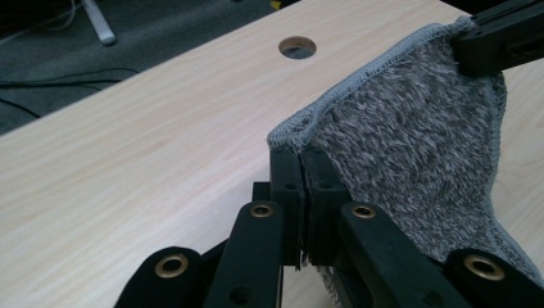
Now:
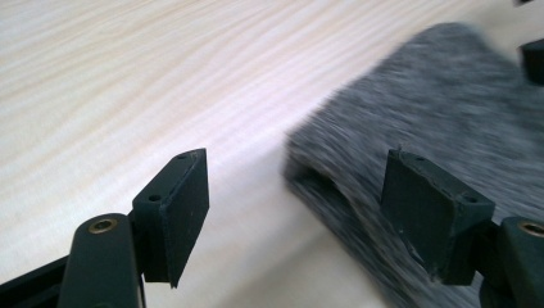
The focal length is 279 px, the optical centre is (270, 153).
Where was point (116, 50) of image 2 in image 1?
[164, 231]
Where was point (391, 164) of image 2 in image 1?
on the gripper
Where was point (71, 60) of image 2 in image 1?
[126, 244]
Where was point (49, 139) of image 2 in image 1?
out of view
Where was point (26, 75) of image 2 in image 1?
[89, 261]
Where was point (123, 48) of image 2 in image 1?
[170, 228]
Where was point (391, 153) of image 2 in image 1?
on the gripper
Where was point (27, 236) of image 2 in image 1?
out of view
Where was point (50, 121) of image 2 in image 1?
out of view
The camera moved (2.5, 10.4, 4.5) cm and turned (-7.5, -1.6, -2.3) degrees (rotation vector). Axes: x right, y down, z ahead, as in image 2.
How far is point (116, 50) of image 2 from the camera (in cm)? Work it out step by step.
Same point in image 1: (164, 231)
Lens distortion: small
With the camera's turn undone = (164, 231) rotated by (7.5, 1.6, 2.3) degrees = (173, 188)
Shift in y = 188 - 50 = 138 px
Pixels from centre = 188 - 153 = 35 px
Depth = (focal length * move down - pixels from centre * move ahead) / shift = (279 * 10.4 - 35 * 4.5) / 138 = (2901.6 - 157.5) / 138 = 2744.1 / 138 = 19.9 cm
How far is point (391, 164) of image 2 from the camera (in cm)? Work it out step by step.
Same point in image 1: it moves with the camera, so can't triangulate
Estimated depth ≈ 9.4 cm
